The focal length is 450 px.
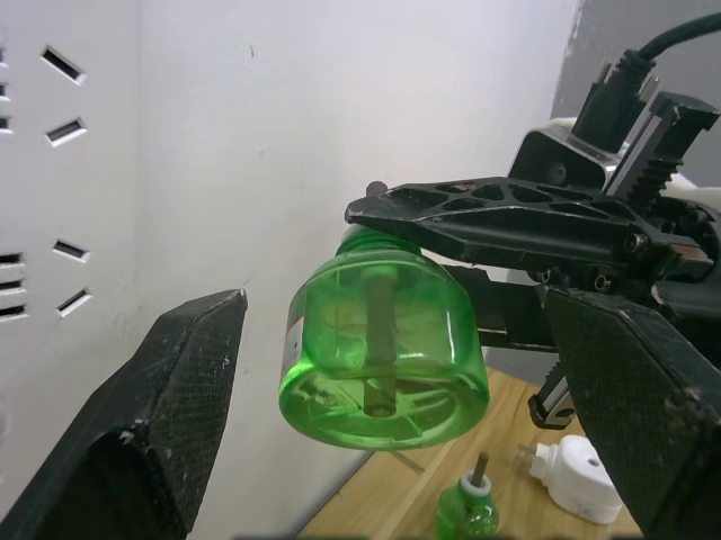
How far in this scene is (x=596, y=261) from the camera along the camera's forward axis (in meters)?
0.111

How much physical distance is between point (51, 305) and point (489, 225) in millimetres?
131

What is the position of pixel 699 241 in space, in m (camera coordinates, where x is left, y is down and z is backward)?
(-0.101, -0.007, -0.129)

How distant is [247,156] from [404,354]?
0.150m

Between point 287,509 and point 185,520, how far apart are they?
1.047 ft

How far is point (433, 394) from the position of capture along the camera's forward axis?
0.311 ft

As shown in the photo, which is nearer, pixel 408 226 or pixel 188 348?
pixel 188 348

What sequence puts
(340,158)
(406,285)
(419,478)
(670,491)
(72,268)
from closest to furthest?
(670,491) → (406,285) → (72,268) → (340,158) → (419,478)

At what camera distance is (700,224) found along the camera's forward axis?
0.427ft

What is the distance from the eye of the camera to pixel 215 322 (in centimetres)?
8.6

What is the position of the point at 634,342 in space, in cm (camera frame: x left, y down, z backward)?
(-4.5, 1.3, -7.2)

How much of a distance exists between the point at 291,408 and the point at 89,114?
105 millimetres

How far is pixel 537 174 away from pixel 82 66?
0.150 metres

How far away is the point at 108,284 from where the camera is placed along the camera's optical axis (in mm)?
154

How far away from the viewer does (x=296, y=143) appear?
23.1 centimetres

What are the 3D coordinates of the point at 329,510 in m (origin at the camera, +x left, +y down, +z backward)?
(0.021, 0.187, -0.336)

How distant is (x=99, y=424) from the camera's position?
0.194 ft

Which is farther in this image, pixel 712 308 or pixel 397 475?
pixel 397 475

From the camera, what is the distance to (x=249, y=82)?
0.638ft

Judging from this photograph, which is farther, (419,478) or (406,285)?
(419,478)

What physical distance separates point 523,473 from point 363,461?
143mm

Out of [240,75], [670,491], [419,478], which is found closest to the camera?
[670,491]

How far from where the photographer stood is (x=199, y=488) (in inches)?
2.86
